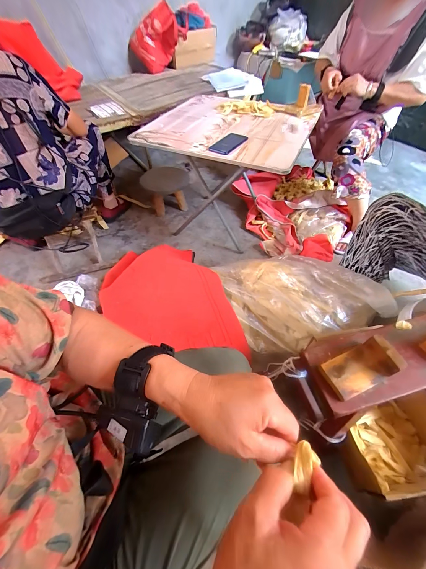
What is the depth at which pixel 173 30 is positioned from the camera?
1335 millimetres

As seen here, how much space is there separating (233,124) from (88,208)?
647 millimetres

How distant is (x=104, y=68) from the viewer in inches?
57.64

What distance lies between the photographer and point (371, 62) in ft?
3.558

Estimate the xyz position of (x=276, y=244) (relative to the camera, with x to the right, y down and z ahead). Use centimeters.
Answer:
(31.4, -19.7, 116.8)

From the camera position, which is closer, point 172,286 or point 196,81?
point 172,286

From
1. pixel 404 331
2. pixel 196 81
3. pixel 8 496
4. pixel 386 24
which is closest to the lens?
pixel 8 496

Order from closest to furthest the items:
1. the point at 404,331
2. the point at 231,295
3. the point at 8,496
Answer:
the point at 8,496, the point at 404,331, the point at 231,295

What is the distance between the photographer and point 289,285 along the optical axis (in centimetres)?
83.7

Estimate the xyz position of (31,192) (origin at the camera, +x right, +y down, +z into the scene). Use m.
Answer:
(-0.573, -0.291, 0.747)

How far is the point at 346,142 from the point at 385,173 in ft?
2.873

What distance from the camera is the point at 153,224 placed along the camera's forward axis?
129.9 centimetres

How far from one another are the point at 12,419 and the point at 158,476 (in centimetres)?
21.6

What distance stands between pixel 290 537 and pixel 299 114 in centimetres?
129.6

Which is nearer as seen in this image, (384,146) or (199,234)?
(199,234)

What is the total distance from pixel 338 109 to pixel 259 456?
1.506 m

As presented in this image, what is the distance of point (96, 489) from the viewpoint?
25.9 cm

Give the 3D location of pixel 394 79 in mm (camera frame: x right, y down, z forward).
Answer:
(775, -873, 1009)

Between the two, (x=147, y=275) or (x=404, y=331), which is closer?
(x=404, y=331)

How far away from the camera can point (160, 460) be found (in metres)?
0.344

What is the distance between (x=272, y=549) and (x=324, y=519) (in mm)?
40

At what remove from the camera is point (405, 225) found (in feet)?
2.333

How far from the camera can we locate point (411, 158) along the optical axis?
174.4cm
